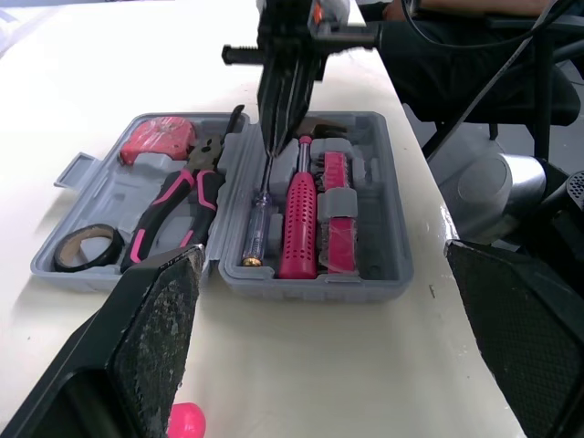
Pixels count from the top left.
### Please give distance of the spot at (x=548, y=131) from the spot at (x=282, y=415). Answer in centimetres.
The actual distance between the spot at (x=548, y=131) and the spot at (x=282, y=415) is close to 93.1 cm.

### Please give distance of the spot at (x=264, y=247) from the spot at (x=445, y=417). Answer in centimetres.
The actual distance between the spot at (x=264, y=247) and the spot at (x=445, y=417) is close to 14.1 cm.

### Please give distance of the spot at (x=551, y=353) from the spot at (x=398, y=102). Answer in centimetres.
The actual distance between the spot at (x=551, y=353) and the spot at (x=398, y=102) is close to 35.8 cm.

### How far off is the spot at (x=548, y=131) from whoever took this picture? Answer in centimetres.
Relative to the camera, the spot at (x=548, y=131) sits at a depth of 83.0 cm.

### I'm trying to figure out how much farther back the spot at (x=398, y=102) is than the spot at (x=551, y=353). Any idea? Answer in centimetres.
Along the optical axis, the spot at (x=398, y=102) is offset behind the spot at (x=551, y=353) by 32.0 cm.

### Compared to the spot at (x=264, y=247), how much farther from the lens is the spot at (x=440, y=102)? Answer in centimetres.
Behind the spot at (x=264, y=247), at a greater camera distance, sits the spot at (x=440, y=102), by 57.4 cm.

